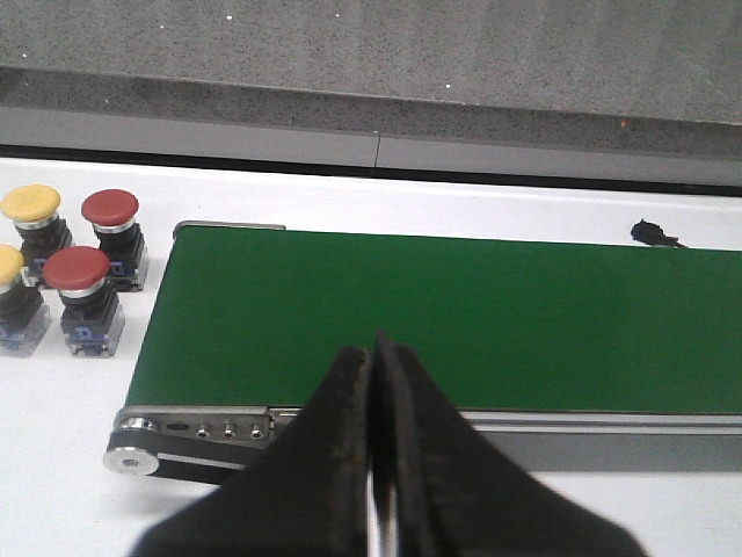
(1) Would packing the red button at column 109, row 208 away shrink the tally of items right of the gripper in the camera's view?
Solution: no
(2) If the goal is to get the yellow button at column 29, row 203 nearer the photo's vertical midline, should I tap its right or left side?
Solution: left
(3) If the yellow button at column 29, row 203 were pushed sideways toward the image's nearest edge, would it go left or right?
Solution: left
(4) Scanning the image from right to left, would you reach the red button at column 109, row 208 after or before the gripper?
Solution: after
